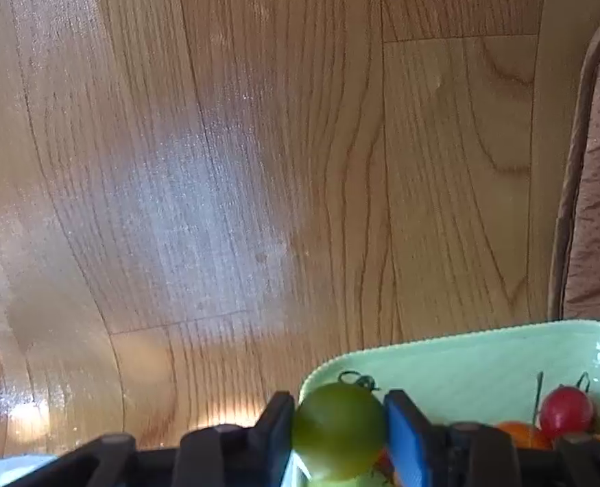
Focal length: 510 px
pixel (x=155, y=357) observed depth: 304 mm.
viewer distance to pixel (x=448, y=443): 104 mm.
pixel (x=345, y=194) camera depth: 273 mm.
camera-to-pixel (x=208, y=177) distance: 258 mm.
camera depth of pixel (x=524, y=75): 248 mm.
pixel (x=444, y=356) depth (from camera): 242 mm.
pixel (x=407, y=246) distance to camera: 293 mm.
